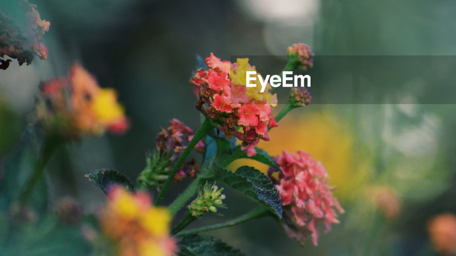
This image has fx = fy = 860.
<question>Farther one, point [149, 237] or the red flower located at [305, 195]? Use a full sentence.</question>
<answer>Comparing how far point [149, 237] and the red flower located at [305, 195] are from the camera, the farther is the red flower located at [305, 195].</answer>
<question>Checking: how far is point [147, 217] from my camera right now? Use a full sentence.</question>
<answer>Seen from the camera, point [147, 217] lies at a depth of 7.8 inches.</answer>
<question>the depth at the green stem located at [228, 223]? Use a full sentence.</question>
<answer>Relative to the camera, the green stem located at [228, 223] sits at a depth of 10.3 inches.</answer>
<question>distance from camera to the lantana flower cluster located at [235, 101]? Use a full sentence.</question>
<answer>The lantana flower cluster located at [235, 101] sits 9.6 inches from the camera.</answer>
<question>What's the depth of point [58, 105] in this frame? Use a full sentence.</question>
<answer>In this image, the depth of point [58, 105] is roughly 9.6 inches.</answer>
<question>What depth does the camera see point [148, 220] at? Use a full sentence.</question>
<answer>The camera depth at point [148, 220] is 7.8 inches.</answer>
